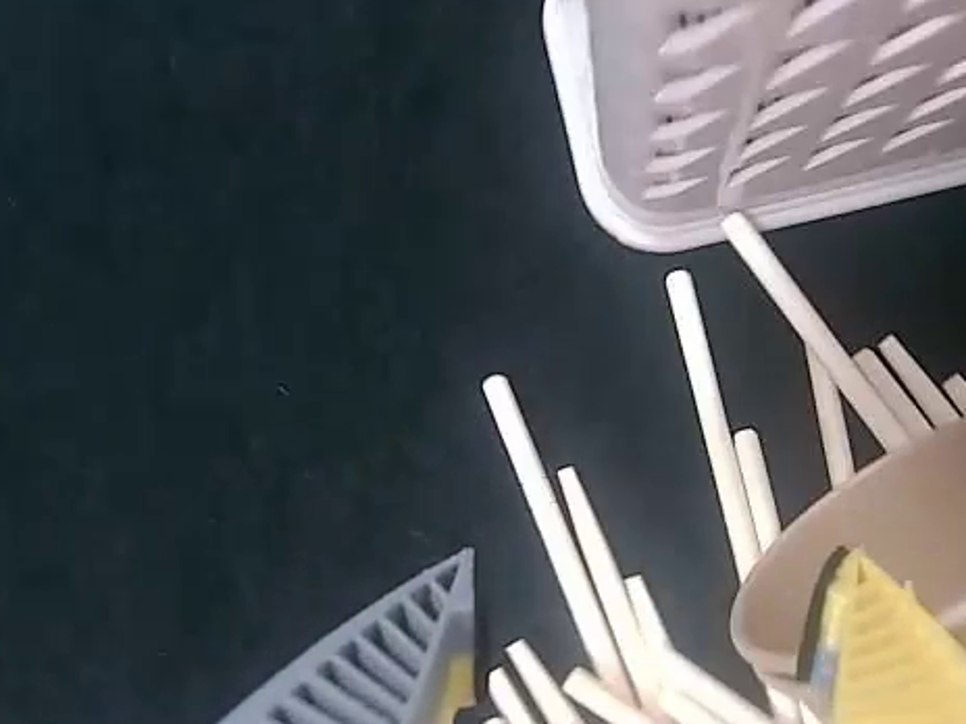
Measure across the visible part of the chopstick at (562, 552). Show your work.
Physical size: about 7.0 cm
Endpoints: (492, 375), (607, 665)
Size in pixels = sqrt((607 - 492)^2 + (665 - 375)^2) = 312 px
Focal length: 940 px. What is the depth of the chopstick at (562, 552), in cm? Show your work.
Depth = focal length * physical size / size in pixels = 940 * 7.0 / 312 = 21.1 cm
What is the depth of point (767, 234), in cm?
21.2
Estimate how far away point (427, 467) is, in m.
0.213
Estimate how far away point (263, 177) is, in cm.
21.7
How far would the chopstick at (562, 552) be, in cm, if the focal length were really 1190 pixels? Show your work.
Depth = focal length * physical size / size in pixels = 1190 * 7.0 / 312 = 26.7 cm
